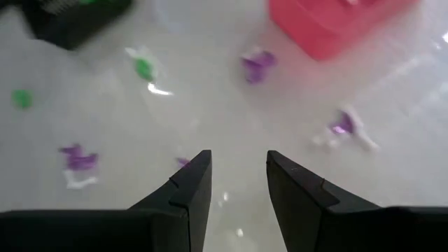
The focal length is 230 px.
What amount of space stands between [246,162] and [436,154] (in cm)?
18.6

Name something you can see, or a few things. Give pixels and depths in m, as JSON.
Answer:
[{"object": "pink bin", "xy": [336, 20], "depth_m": 0.283}]

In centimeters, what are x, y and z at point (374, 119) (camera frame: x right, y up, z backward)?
(16.1, 0.5, -24.1)

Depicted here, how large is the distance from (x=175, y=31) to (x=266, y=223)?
0.276 meters

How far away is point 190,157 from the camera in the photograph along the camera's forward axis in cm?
26.6

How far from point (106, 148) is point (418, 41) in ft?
1.296

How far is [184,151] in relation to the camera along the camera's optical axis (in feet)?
0.884

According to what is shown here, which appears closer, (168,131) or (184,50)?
(168,131)

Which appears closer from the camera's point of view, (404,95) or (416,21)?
(404,95)

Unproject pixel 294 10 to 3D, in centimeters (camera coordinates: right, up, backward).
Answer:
(7.5, 11.9, -23.8)

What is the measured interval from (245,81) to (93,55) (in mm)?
237

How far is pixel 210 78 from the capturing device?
0.293 meters

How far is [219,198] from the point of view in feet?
0.809

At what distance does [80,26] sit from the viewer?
0.326 m

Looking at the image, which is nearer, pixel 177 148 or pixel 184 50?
pixel 177 148

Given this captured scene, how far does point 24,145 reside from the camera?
0.316 metres

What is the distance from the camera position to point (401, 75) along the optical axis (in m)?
0.250

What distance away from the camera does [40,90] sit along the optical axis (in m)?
0.342
